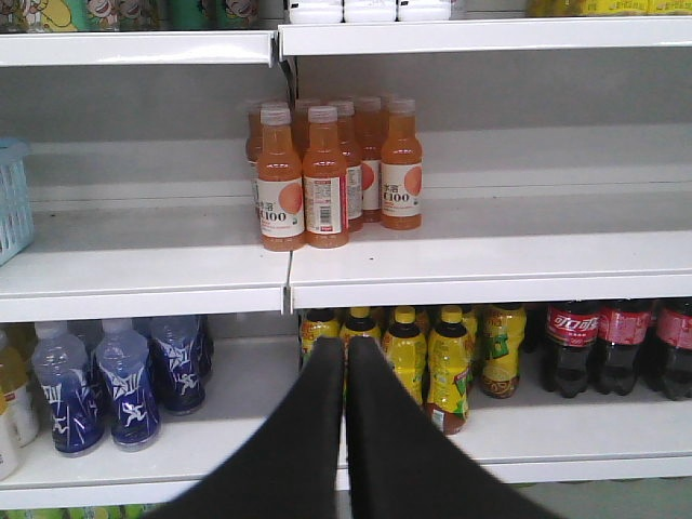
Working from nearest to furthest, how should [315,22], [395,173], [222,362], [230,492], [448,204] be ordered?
[230,492] < [315,22] < [395,173] < [448,204] < [222,362]

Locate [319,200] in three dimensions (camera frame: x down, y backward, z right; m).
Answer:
(-0.061, -0.746, -0.033)

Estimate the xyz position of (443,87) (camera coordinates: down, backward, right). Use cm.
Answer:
(-27.1, -92.4, 17.3)

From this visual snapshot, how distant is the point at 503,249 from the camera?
29.81 inches

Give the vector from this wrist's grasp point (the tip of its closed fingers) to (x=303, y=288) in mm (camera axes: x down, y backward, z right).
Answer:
(25, -547, -50)

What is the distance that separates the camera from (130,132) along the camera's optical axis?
3.041ft

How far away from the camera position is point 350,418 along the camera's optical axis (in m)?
0.099

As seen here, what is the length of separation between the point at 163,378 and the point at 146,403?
2.43 inches

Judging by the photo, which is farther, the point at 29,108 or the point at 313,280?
the point at 29,108

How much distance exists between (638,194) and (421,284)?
554 mm

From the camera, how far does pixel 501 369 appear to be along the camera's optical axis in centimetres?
88.6

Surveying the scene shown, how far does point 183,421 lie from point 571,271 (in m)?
0.638

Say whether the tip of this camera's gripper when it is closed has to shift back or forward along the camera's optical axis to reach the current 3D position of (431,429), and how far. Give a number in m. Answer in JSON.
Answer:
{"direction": "back", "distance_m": 0.039}

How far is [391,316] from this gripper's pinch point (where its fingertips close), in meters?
0.692

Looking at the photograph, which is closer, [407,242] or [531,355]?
[407,242]

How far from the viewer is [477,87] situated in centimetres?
92.5

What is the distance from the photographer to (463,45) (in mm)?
559

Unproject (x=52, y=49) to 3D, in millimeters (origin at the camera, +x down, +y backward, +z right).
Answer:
(-196, -542, -292)

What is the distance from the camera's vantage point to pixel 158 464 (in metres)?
0.794

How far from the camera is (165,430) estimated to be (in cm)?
85.9

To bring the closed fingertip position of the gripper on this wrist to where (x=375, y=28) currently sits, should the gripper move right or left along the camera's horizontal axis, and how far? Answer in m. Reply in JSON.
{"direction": "right", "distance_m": 0.033}

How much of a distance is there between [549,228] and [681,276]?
7.73 inches

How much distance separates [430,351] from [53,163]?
2.352 feet

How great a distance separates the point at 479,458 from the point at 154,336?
1.719ft

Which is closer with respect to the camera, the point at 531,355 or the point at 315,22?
the point at 315,22

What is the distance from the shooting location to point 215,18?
81.0 centimetres

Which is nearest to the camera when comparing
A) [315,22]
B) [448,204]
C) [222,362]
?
[315,22]
